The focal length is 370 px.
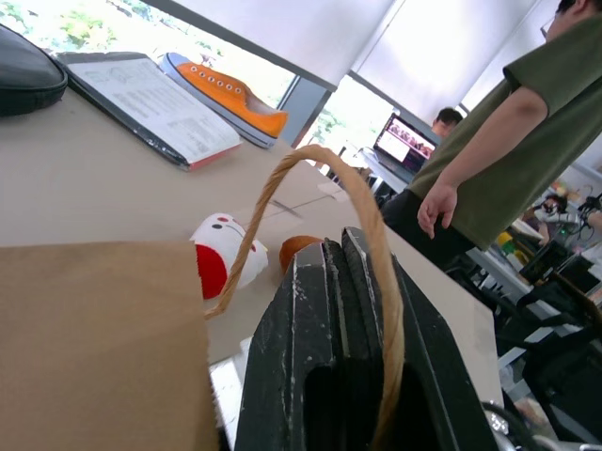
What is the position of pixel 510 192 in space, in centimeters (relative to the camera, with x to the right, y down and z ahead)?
(51.2, -8.3, 91.5)

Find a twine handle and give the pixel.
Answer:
(266, 199)

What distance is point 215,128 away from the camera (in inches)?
22.16

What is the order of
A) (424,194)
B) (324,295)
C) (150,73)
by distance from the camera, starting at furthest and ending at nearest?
(424,194) > (150,73) > (324,295)

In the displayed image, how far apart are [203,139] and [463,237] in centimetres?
72.9

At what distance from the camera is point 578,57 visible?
813 mm

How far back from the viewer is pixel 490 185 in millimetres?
916

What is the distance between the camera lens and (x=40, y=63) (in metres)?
0.42

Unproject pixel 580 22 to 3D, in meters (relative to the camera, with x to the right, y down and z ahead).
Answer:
(0.621, -0.456, 0.828)

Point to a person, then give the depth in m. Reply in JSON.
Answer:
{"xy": [509, 141], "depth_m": 0.851}

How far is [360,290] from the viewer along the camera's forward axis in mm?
67

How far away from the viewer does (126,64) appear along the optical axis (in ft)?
1.79

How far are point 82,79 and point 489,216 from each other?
0.90m

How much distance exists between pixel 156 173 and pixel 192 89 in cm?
31.5

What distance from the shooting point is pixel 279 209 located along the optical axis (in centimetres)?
54.3

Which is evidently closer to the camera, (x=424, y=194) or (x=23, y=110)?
(x=23, y=110)

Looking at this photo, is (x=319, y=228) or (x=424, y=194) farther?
(x=424, y=194)

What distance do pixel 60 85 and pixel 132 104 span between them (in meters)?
0.09

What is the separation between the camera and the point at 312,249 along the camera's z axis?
83 millimetres
